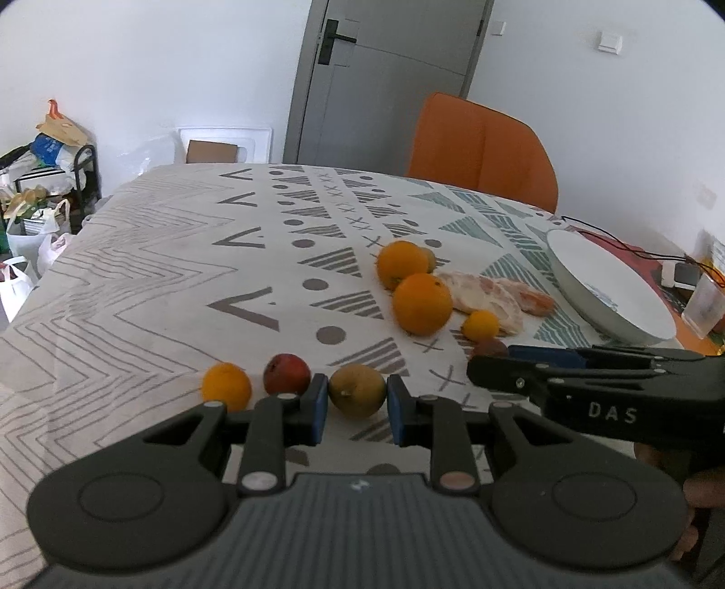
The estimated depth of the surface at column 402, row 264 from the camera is 23.9 centimeters.
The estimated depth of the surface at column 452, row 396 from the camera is 18.9 centimeters.
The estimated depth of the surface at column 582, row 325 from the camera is 28.0 centimeters.
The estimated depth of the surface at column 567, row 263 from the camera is 36.2 centimeters.
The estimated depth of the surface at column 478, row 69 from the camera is 137.1 centimeters.
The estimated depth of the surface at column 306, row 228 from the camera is 29.8 centimeters.
